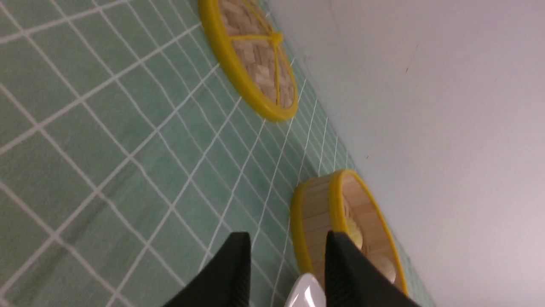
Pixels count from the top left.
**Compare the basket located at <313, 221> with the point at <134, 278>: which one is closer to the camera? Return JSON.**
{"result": "point at <134, 278>"}

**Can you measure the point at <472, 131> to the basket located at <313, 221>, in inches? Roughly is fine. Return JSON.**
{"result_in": 20}

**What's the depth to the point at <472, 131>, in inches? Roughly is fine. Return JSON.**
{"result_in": 31}

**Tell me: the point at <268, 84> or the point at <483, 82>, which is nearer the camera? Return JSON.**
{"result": "point at <268, 84>"}

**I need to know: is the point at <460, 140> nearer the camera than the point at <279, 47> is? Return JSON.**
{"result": false}

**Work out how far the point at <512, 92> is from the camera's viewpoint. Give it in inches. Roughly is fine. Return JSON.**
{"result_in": 28}

